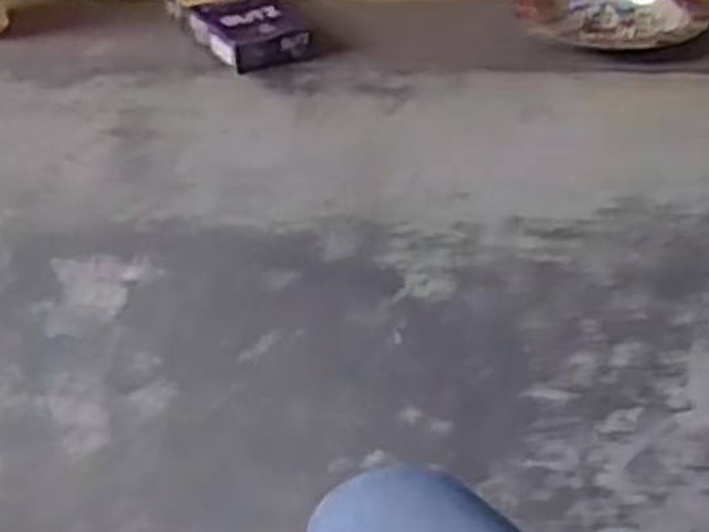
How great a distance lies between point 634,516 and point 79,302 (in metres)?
0.452

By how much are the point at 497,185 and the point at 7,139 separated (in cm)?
29.3

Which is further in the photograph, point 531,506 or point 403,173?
point 531,506

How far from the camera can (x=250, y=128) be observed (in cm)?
62.1

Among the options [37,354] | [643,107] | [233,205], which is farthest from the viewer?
[37,354]

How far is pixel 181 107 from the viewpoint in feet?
2.023

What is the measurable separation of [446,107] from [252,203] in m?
0.139

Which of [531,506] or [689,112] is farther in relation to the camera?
[531,506]

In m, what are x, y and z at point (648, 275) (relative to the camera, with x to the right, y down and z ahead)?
(0.196, 0.006, 0.667)

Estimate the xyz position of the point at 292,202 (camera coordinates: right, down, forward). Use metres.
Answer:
(-0.038, -0.039, 0.652)

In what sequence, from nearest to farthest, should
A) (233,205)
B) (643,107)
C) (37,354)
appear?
(643,107) < (233,205) < (37,354)

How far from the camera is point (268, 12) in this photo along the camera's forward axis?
2.013 feet

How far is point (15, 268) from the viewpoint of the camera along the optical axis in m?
0.698

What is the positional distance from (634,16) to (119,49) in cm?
31.2

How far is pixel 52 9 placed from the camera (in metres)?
0.684

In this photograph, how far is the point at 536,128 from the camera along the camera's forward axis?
23.85 inches

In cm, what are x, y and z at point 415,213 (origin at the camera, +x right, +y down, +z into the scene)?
(3.9, -3.3, 64.9)

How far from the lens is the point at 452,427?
0.758 meters

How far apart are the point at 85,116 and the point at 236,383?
215 millimetres

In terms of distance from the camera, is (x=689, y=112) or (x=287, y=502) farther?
(x=287, y=502)

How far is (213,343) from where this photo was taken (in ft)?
2.362

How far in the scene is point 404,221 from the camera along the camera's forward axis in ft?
2.143

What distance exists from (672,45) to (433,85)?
140 millimetres
